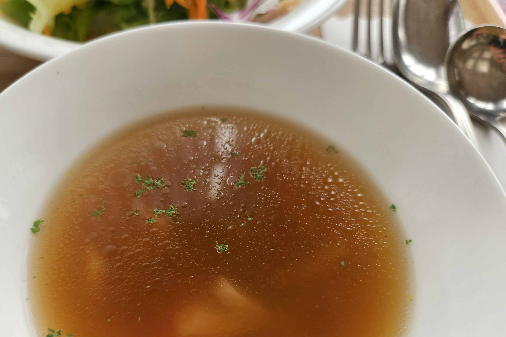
Please tell me the depth of the chopped parsley flake at (147, 184) as seen from the camera. Use centimetres. No need to be exact. Write numbers in words.
Seventeen centimetres.
From the camera, how far is the spoon handle at (460, 116) in centimetres? No need to be exact. Write numbers in words.
Seventeen centimetres.
Compare the depth of the surface at (458, 26) and the surface at (58, 220). Which is farther?
The surface at (458, 26).
How far away from the viewer does the surface at (489, 324) sit in centimetres? No need to be exact. Write numbers in words.
Thirteen centimetres.
